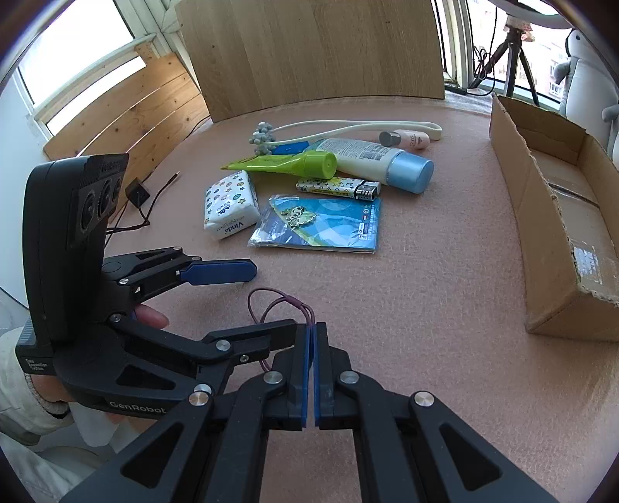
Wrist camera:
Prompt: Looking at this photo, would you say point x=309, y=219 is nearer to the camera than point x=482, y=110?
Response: yes

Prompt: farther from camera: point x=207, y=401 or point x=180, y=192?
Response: point x=180, y=192

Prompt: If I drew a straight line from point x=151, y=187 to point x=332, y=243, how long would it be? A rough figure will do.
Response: 45 centimetres

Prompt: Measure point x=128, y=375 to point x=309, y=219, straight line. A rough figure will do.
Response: 17 centimetres

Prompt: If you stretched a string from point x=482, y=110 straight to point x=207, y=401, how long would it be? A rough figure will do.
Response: 47 centimetres

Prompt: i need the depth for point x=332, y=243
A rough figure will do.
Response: 18 centimetres

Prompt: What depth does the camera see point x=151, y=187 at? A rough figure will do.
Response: 41 centimetres

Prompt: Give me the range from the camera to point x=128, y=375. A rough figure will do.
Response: 7 centimetres

